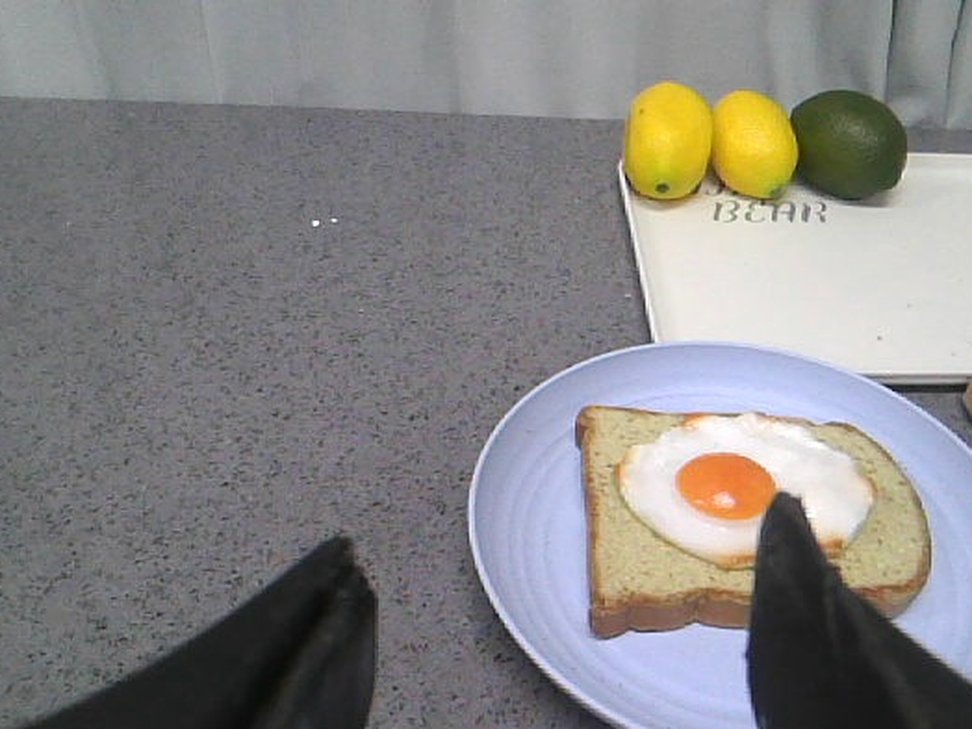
the lime est. width: 6.9 centimetres.
proximity winner the white tray vs the round pale blue plate: The round pale blue plate.
